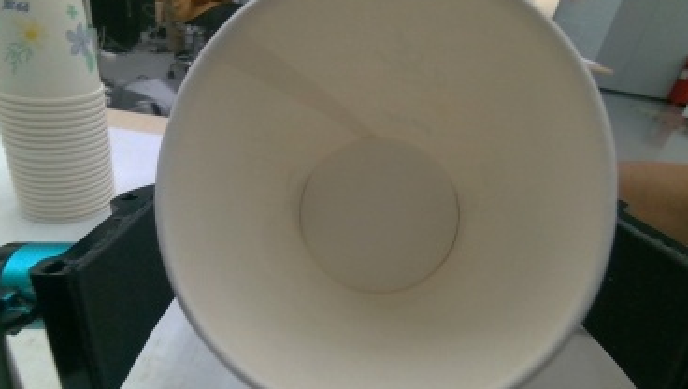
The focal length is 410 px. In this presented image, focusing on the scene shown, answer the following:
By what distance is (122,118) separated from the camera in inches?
20.84

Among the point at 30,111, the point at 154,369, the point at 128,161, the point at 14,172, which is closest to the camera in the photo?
the point at 154,369

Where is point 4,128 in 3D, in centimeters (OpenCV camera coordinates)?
(-24.2, -4.7, 27.6)

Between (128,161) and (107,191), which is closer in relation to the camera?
(107,191)

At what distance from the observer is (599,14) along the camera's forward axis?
3852 mm

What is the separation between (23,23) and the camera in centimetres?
24.8

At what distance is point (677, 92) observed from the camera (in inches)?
156.64

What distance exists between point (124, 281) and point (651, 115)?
473.8 centimetres

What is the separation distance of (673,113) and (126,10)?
4962 millimetres

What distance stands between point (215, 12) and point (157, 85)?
121.1 centimetres

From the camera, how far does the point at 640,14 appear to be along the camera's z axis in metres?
3.794

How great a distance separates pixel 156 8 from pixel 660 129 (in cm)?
414.4

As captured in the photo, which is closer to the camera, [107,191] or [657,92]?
[107,191]

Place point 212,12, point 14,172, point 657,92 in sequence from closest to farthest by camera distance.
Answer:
point 14,172 → point 212,12 → point 657,92

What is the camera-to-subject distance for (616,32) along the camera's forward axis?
3892 millimetres

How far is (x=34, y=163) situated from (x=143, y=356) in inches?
6.81

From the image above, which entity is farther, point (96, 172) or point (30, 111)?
point (96, 172)

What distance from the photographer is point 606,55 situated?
13.094 feet

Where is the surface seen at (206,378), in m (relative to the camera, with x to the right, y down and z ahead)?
(-0.076, 0.102, 0.219)

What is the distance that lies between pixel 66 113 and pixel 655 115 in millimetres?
4718

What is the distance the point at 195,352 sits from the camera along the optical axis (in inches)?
9.14

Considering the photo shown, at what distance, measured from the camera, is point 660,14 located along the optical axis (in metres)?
3.766

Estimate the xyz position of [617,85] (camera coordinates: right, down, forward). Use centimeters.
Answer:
(267.4, -106.9, 408.3)
